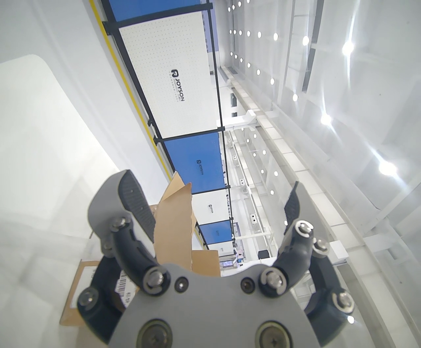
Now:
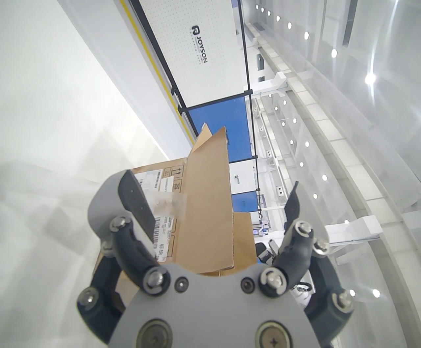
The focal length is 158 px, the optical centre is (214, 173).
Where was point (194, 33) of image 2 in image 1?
[173, 75]
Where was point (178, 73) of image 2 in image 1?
[156, 107]
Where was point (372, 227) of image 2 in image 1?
[338, 252]
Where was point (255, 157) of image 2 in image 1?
[228, 186]
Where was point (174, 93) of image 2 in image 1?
[151, 124]
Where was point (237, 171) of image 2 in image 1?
[210, 200]
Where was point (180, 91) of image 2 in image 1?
[156, 122]
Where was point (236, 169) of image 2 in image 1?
[209, 198]
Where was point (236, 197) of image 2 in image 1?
[209, 227]
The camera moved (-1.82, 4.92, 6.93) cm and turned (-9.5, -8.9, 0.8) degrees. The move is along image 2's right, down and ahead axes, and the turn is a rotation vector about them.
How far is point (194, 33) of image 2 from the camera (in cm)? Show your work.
Same point in image 1: (173, 75)
Lens distortion: too large to triangulate
Estimated depth ≈ 175.4 cm
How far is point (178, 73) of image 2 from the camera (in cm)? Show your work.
Same point in image 1: (156, 107)
Lens distortion: small
Without the rotation = (156, 107) rotated by (9.5, 8.9, -0.8) degrees = (178, 78)
Parallax in y = 78 − 73 = 5 px, too small to triangulate
Estimated depth ≈ 209.1 cm
